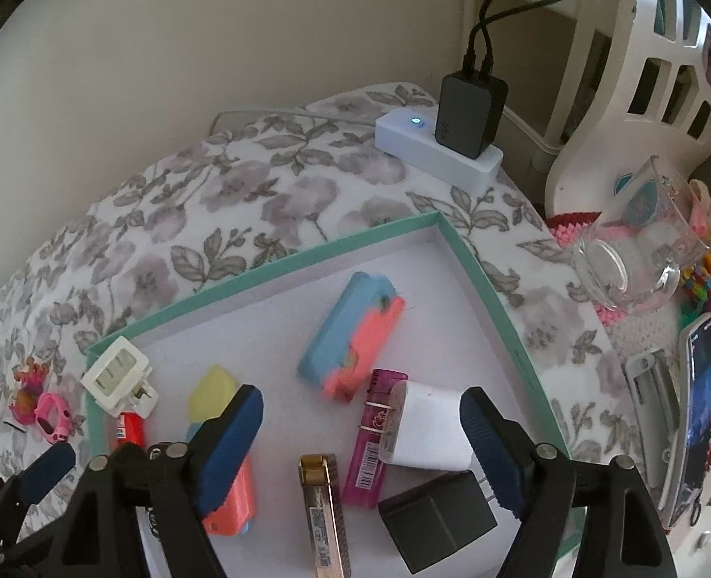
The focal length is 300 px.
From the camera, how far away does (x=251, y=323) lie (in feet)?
0.646

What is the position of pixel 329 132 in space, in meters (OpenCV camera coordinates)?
(-0.028, -0.169, 0.295)

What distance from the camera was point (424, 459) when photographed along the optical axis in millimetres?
122

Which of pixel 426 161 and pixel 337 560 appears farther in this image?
pixel 426 161

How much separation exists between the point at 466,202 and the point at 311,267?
0.141 m

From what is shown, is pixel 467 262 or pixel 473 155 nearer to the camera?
pixel 467 262

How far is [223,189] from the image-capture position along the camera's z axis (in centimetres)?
26.8

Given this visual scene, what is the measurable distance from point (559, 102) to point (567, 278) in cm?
18.8

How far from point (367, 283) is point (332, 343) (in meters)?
0.042

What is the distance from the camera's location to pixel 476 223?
22.5cm

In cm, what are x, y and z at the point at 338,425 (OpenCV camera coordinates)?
(-1.0, 7.8, 16.3)

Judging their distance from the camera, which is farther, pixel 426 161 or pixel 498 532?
pixel 426 161

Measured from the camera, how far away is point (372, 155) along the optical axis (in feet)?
0.884

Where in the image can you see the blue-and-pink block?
[351,334]

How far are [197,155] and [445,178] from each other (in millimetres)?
285

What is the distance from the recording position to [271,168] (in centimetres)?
27.4

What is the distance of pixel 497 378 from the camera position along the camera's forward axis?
0.166m

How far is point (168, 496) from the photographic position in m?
0.047
